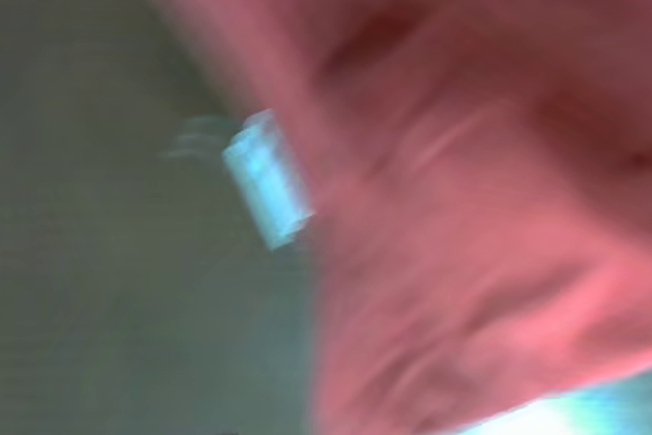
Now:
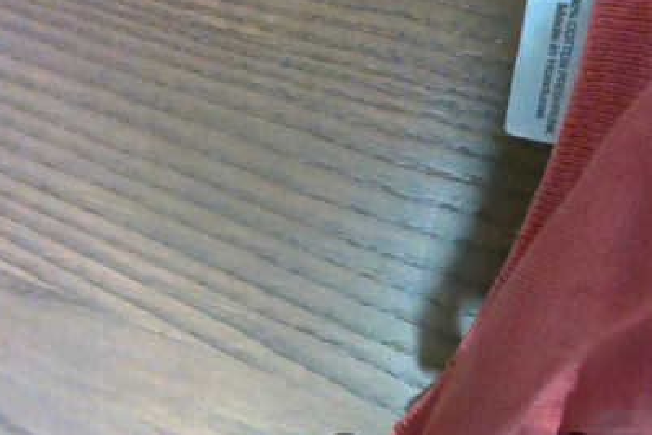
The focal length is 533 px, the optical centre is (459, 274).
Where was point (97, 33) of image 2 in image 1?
out of view
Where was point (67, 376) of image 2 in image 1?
out of view
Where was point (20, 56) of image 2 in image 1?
out of view
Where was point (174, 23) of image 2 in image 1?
out of view
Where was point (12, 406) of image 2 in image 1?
out of view
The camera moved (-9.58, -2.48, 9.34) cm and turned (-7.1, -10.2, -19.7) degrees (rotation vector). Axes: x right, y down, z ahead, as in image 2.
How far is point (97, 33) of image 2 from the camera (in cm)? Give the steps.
In image 1: out of view, so can't triangulate
Depth ~ 11.1 cm
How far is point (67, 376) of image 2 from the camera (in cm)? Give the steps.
In image 1: out of view, so can't triangulate
Depth ~ 15.8 cm
